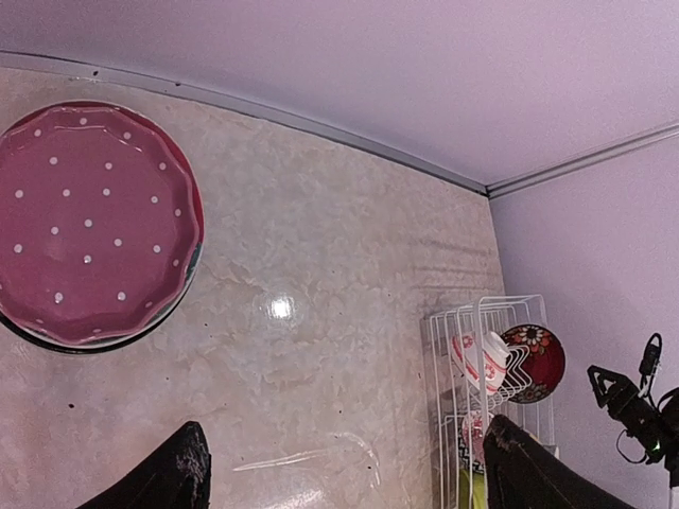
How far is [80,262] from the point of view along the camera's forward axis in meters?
0.24

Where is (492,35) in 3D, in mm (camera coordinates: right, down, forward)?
(182, -264, 372)

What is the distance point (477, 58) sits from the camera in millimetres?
418

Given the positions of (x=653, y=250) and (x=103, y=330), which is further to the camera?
(x=653, y=250)

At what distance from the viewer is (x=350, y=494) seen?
412 mm

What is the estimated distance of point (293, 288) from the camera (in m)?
0.43

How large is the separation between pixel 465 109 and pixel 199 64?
1.309 ft

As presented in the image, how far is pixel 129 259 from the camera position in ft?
0.88

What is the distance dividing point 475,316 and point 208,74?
0.46 meters

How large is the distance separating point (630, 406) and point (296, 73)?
711mm

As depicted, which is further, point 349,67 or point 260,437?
point 349,67

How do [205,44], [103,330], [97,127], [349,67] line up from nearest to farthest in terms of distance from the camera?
[103,330]
[97,127]
[205,44]
[349,67]

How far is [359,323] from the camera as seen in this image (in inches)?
19.21

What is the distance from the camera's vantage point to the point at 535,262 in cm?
83.6

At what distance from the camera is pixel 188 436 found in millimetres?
83

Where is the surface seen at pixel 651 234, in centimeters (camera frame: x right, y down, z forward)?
(68.1, -4.5, 62.3)

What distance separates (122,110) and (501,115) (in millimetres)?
555
